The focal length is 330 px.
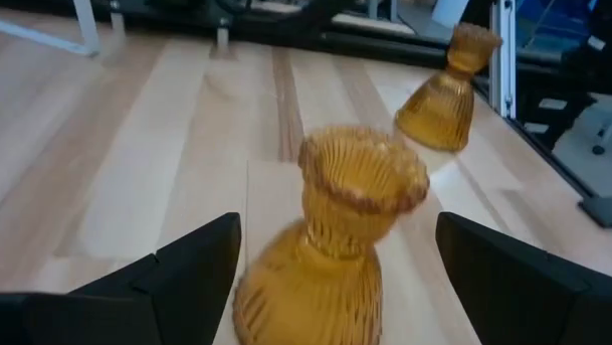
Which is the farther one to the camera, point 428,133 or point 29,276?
point 428,133

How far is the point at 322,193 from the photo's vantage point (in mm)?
87

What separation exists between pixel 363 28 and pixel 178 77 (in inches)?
10.38

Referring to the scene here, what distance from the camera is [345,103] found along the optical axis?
330 mm

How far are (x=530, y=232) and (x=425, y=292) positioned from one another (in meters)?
0.110

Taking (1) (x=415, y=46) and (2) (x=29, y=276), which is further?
(1) (x=415, y=46)

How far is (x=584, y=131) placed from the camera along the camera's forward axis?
1944 millimetres

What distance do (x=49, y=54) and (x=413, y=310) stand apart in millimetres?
369

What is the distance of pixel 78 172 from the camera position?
0.200 metres

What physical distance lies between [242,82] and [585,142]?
2.266 meters

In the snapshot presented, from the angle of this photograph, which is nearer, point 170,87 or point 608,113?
point 170,87

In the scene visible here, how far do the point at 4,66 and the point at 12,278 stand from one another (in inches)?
8.74

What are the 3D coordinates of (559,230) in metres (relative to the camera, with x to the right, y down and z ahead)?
(0.188, 0.043, 0.235)

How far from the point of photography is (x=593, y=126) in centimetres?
198.6

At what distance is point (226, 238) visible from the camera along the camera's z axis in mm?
92

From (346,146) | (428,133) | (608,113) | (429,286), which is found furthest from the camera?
(608,113)

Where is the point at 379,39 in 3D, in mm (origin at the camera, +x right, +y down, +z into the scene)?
(101, -182, 442)

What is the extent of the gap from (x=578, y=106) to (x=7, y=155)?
0.658 metres

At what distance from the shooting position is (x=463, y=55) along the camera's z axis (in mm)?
262

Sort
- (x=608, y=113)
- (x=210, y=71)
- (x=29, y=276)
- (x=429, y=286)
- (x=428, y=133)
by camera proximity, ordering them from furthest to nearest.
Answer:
(x=608, y=113) > (x=210, y=71) > (x=428, y=133) > (x=429, y=286) > (x=29, y=276)

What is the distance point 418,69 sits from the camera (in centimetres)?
43.7

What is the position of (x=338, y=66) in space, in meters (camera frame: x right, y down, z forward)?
(0.040, -0.129, 0.397)

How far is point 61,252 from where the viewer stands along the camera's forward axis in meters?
0.159
